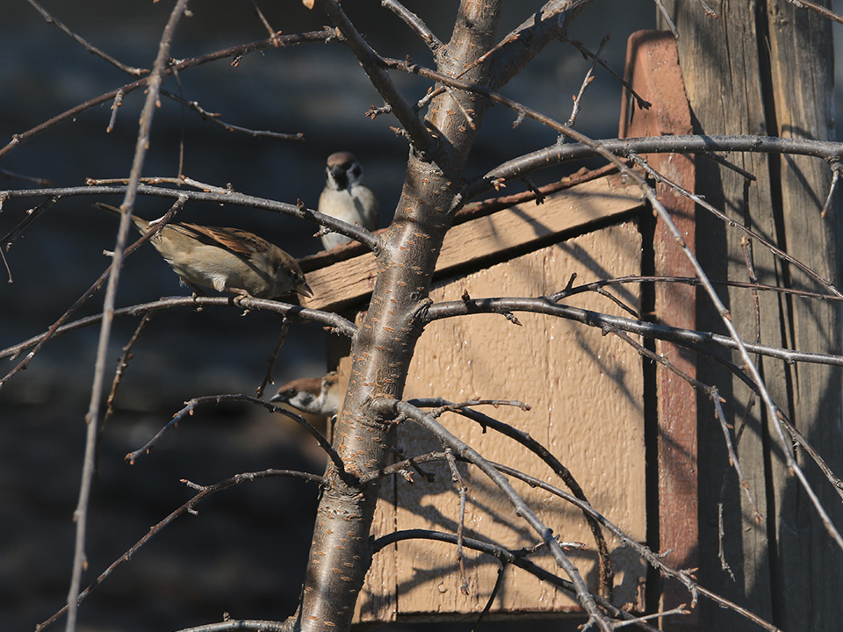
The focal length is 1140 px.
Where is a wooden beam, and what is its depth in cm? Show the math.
Location: (487, 238)
Edges: (303, 304), (638, 196)
Size in pixels = sqrt((638 - 303)^2 + (304 - 196)^2) = 352 px
Physical size: about 21.3 cm
Depth = focal length * physical size / size in pixels = 1140 * 21.3 / 352 = 69.0 cm
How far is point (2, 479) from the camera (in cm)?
94.6
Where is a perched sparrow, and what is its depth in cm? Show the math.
Location: (226, 260)
Edges: (94, 205), (309, 286)
Size in pixels = sqrt((309 - 94)^2 + (286 - 205)^2) = 230 px
Physical size: about 15.7 cm
Depth = focal length * physical size / size in pixels = 1140 * 15.7 / 230 = 77.8 cm
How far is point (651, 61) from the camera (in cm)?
69.5
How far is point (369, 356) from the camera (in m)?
0.588
